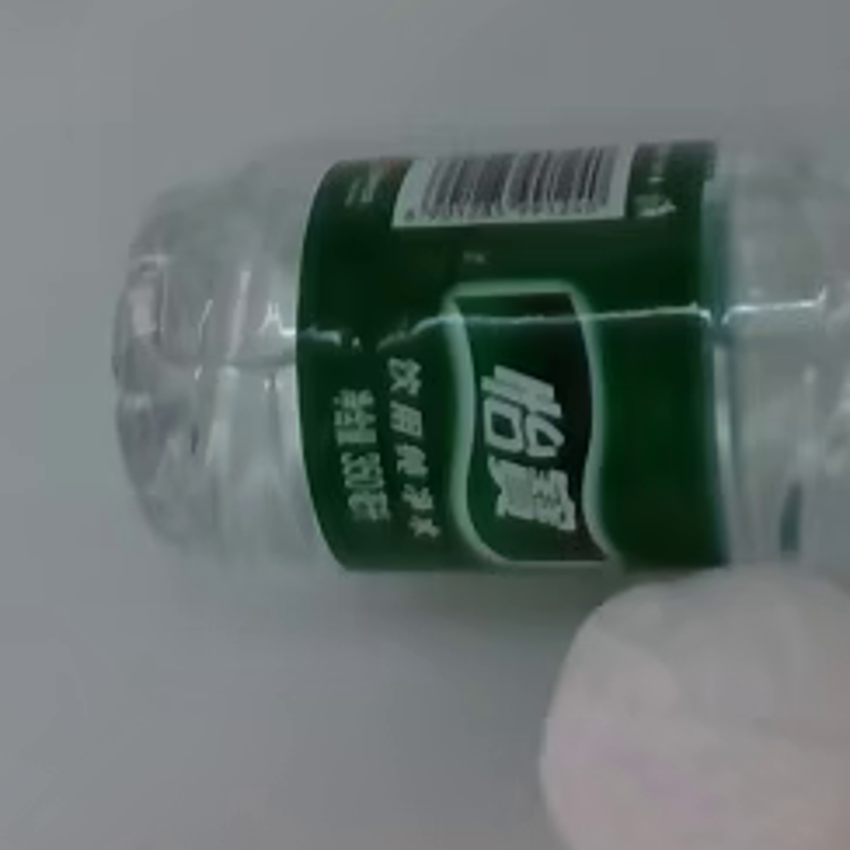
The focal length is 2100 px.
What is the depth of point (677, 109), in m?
0.346
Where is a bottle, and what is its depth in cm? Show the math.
Pixel: (545, 391)
Endpoints: (804, 144), (804, 562)
Size in pixels = 562 - 144 = 418 px
Actual size ≈ 5.8 cm
Depth = focal length · actual size / size in pixels = 2100 · 5.8 / 418 = 29.1 cm
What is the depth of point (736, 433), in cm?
26.7
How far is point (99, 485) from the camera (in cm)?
33.7
